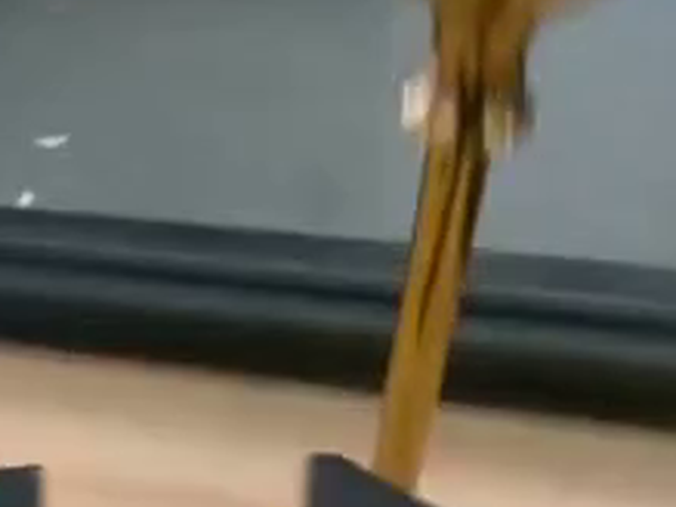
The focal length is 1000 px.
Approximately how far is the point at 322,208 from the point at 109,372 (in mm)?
1491

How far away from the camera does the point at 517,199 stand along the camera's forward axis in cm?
175.9

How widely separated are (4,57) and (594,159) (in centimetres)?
115.5

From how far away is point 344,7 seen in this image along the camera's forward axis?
2.239 meters

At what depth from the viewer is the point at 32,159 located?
1770mm

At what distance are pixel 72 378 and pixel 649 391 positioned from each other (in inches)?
4.79

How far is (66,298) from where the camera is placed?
22.2 centimetres

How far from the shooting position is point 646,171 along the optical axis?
1.835 metres

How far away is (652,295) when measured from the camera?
232mm

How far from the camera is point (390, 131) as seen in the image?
1.894 metres

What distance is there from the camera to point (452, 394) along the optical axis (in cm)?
22.5

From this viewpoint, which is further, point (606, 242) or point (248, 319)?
point (606, 242)

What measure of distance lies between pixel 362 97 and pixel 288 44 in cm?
23.5

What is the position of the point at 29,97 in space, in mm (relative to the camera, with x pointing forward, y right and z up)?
(1923, -606, 312)

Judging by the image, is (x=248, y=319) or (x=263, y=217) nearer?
(x=248, y=319)

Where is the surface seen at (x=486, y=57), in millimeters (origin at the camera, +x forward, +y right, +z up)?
(105, 13, 19)

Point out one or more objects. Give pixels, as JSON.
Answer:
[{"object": "gold holder", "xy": [439, 230]}]
